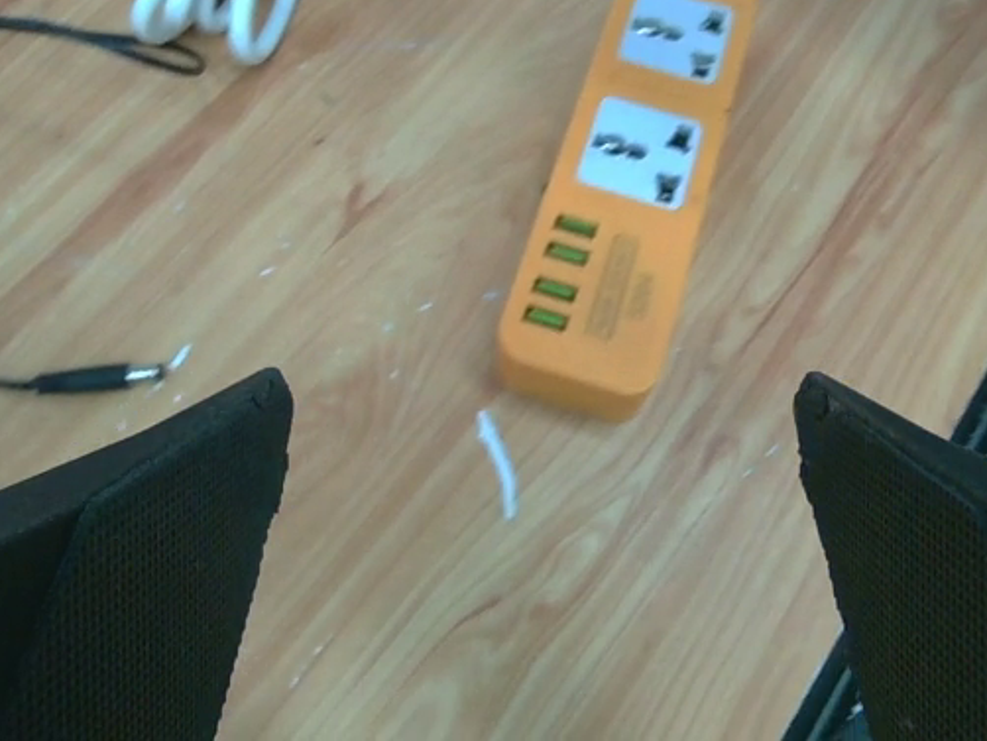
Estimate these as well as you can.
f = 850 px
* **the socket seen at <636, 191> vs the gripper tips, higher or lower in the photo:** Higher
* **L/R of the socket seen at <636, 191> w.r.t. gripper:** Right
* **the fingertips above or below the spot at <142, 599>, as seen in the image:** Above
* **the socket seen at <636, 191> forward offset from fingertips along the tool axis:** 11 centimetres
